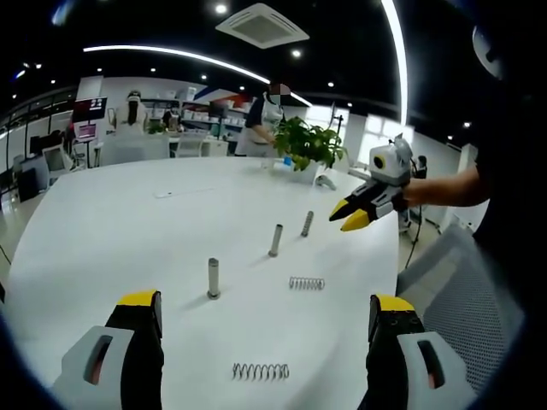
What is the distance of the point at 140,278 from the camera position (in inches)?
7.32

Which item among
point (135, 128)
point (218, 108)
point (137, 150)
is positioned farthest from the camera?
point (218, 108)

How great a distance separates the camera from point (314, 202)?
0.64 metres

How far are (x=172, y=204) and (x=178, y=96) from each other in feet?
16.92

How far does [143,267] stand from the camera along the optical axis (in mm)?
205

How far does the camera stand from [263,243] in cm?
33.7

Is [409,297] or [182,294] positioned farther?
[409,297]

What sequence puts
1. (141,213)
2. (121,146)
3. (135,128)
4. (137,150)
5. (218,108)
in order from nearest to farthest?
(141,213)
(121,146)
(137,150)
(135,128)
(218,108)

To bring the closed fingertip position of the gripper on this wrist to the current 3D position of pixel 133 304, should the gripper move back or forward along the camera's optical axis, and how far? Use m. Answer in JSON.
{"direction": "back", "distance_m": 0.052}

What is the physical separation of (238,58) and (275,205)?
4.67 meters

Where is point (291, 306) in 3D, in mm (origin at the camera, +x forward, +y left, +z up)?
(209, -28, -121)

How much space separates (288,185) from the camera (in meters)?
0.78

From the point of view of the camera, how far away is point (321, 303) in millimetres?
218

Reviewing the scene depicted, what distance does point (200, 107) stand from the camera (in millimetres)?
4340

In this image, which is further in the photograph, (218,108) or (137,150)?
(218,108)

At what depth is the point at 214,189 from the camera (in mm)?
567

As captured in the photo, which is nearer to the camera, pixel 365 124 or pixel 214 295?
pixel 214 295

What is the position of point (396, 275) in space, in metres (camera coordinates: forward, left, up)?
(0.290, -0.260, -0.131)

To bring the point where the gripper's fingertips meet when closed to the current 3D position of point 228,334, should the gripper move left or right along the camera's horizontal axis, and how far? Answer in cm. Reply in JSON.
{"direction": "left", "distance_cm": 4.7}

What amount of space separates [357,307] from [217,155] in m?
3.20

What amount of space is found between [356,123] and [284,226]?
533.2 centimetres

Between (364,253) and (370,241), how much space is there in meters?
0.08

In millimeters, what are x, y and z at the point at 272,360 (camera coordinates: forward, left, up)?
(135, -2, -147)

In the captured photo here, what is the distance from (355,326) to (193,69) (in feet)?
18.92

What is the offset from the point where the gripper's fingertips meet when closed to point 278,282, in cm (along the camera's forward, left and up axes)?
(13.1, -0.8, -4.3)

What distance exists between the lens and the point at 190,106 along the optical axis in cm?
413.1

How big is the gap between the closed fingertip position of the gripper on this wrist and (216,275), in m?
0.10
